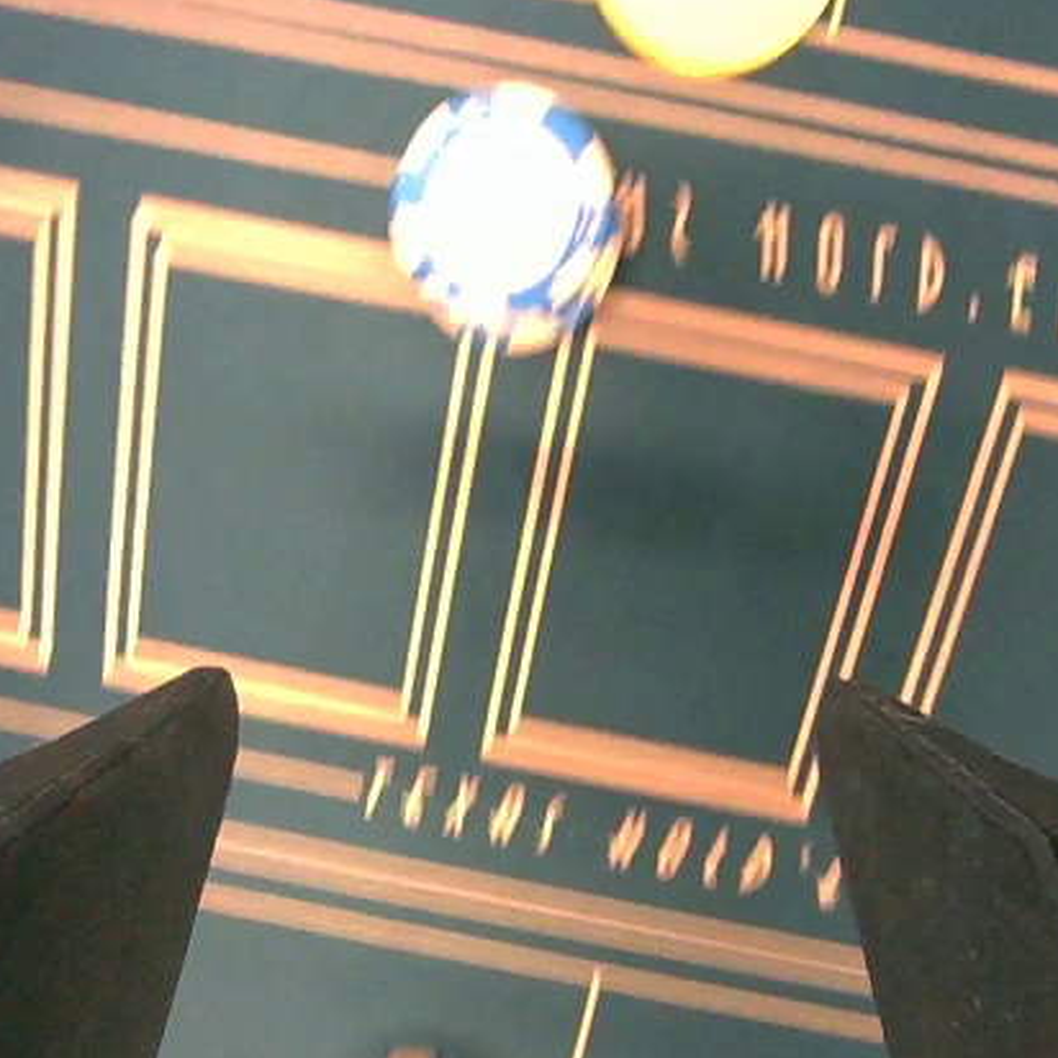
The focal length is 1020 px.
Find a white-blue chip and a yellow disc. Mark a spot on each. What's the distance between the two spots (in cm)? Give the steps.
White-blue chip: at (504, 211), depth ~ 18.5 cm
Yellow disc: at (720, 1), depth ~ 18.8 cm
Difference in the image plane ~ 5.7 cm
Depth difference = 18.8 - 18.5 = 0.3 cm
Total distance = sqrt(difference in the image plane**2 + depth difference**2) = sqrt(5.7**2 + 0.3**2) = 5.7 cm
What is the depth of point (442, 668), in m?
0.234
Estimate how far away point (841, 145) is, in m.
0.197
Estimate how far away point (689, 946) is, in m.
0.252
